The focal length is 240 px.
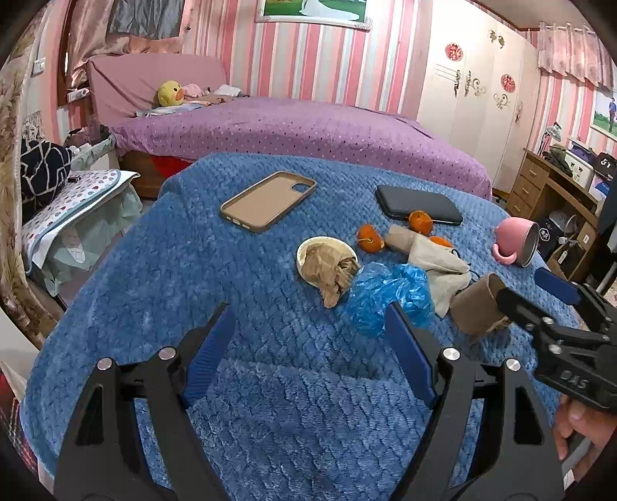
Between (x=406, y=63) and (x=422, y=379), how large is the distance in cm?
312.8

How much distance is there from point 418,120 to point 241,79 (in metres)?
2.100

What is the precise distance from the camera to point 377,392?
142 millimetres

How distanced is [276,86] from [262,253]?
113.42 inches

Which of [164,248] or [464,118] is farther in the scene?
[464,118]

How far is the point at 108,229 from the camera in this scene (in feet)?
1.573

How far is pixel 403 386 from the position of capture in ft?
0.484

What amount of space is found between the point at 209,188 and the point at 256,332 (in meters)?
0.247

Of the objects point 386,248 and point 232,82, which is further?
point 232,82

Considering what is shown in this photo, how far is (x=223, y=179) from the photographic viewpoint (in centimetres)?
35.7

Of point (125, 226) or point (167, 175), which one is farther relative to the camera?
point (167, 175)

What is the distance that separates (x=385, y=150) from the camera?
902 millimetres

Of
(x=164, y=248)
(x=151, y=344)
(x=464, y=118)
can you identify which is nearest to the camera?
(x=151, y=344)

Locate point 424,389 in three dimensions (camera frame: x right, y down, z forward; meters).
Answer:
(0.039, 0.048, 0.062)

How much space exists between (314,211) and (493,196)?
9.356 feet

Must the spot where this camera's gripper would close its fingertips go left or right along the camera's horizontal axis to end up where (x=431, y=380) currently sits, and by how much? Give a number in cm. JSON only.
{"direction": "right", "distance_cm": 4.1}

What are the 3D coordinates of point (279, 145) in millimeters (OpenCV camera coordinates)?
(-119, -419, 932)

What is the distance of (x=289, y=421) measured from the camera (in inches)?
4.80

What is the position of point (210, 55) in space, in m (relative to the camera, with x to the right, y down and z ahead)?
(-1.140, -2.227, 1.948)

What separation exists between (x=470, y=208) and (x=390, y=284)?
1.197 feet

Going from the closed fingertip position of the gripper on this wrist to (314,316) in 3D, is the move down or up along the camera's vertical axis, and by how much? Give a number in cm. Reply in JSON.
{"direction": "down", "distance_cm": 2.6}

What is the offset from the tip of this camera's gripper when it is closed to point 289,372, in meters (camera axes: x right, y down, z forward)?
(-0.012, 0.052, 0.016)

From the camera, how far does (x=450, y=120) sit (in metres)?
1.851

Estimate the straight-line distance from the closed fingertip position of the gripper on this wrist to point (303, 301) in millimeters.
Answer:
78

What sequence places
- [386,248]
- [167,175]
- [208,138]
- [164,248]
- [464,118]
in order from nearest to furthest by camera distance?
[164,248] → [386,248] → [208,138] → [167,175] → [464,118]

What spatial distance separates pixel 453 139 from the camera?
6.450ft

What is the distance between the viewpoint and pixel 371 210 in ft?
1.123
